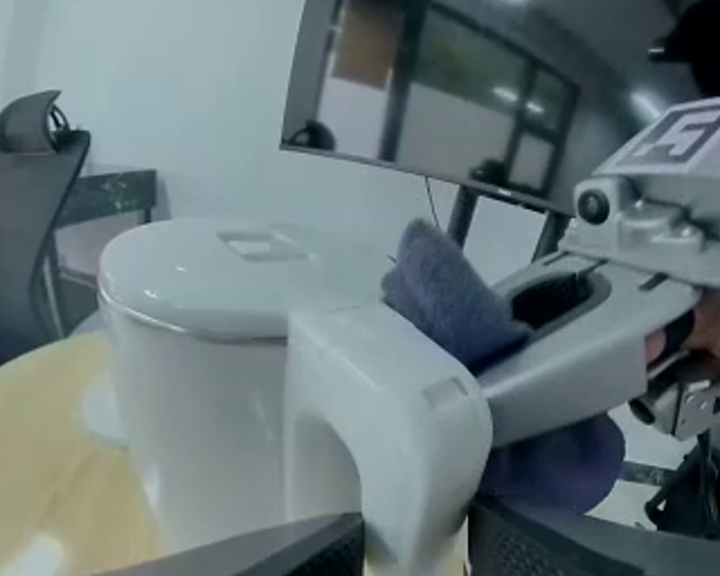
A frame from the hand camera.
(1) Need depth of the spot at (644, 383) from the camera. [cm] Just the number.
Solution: 9.2
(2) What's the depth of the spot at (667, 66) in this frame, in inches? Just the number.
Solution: 13.4
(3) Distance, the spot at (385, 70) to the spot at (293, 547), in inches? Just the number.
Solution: 30.6
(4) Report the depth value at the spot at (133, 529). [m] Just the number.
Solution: 0.214
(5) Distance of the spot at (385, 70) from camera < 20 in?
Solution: no
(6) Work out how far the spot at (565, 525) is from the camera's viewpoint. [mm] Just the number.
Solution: 65
